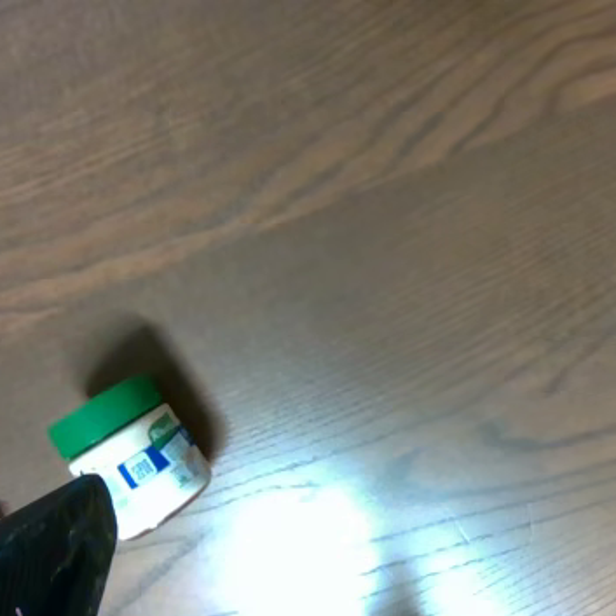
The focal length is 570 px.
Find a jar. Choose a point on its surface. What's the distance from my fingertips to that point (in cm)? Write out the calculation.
Where the fingertips would meet: pixel (386, 519), depth ≈ 9.5 cm
Jar: pixel (123, 442), depth ≈ 32.2 cm
Ahead = object depth - fingertip depth = 32.2 - 9.5 = 22.7 cm
Right of the fingertips ≈ -15.1 cm
Down from the fingertips ≈ 4.0 cm
Distance = sqrt(ahead^2 + right^2 + down^2) = sqrt(22.7^2 + (-15.1)^2 + 4.0^2) = 27.6 cm
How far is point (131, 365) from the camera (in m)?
0.388
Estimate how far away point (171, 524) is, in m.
0.397
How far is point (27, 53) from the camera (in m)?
0.372
